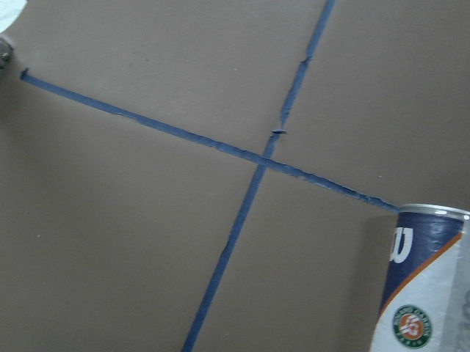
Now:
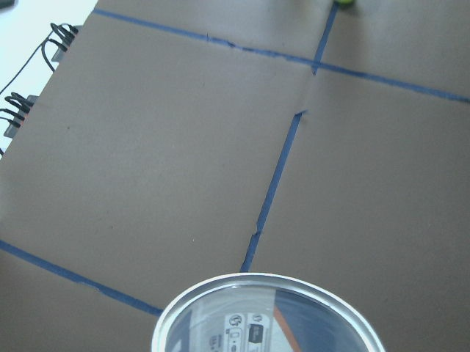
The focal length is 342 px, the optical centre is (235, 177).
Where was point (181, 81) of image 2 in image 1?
out of view
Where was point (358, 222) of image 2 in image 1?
[423, 46]
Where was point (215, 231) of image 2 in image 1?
[259, 60]
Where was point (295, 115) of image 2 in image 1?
out of view
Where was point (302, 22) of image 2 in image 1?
out of view
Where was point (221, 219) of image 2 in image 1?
[266, 48]
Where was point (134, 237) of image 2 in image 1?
[171, 69]
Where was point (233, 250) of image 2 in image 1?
[279, 78]
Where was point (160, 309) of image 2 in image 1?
[200, 136]
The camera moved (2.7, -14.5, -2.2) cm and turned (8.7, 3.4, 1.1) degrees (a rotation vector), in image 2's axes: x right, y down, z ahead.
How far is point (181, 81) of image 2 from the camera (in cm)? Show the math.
In image 1: out of view, so can't triangulate
Estimated depth ≈ 52.8 cm
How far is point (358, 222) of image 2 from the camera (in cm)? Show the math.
In image 1: (423, 46)
Lens distortion: small
Corrected for the turn = (423, 46) rotated by (-8.7, -3.4, -1.1) degrees = (388, 102)
Disparity in y = 102 − 222 = -120 px
Pixels from centre = 102 − 177 = -75 px
Depth = (focal length × move down − pixels from centre × move ahead) / disparity = (342 × (-14.5) − (-75) × (-2.2)) / (-120) = (-4959 − 165) / (-120) = -5124 / (-120) = 42.7 cm
